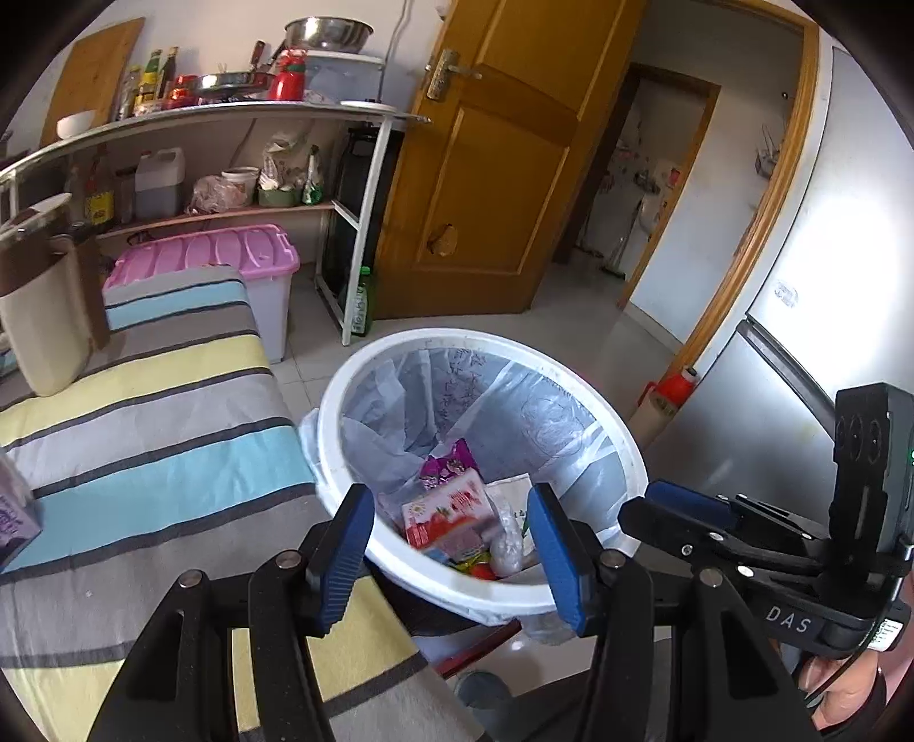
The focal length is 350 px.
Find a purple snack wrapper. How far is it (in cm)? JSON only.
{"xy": [449, 463], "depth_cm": 34.6}
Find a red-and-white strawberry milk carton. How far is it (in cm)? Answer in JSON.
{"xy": [443, 511], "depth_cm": 26.9}
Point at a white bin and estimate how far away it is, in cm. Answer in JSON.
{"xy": [337, 423], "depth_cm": 20.3}
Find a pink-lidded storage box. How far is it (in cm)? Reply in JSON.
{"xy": [259, 251], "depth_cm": 76.1}
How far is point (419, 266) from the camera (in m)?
1.179
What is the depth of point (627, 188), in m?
2.624
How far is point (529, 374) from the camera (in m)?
0.334
